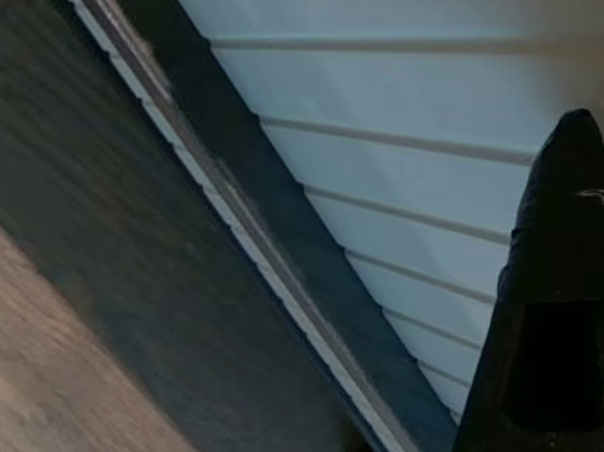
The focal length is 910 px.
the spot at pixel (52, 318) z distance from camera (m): 0.493
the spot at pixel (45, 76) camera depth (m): 0.474
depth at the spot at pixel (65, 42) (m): 0.475
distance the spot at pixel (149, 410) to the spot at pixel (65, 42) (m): 0.198
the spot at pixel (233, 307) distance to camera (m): 0.535
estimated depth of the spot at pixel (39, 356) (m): 0.493
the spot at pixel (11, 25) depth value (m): 0.463
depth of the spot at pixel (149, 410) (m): 0.523
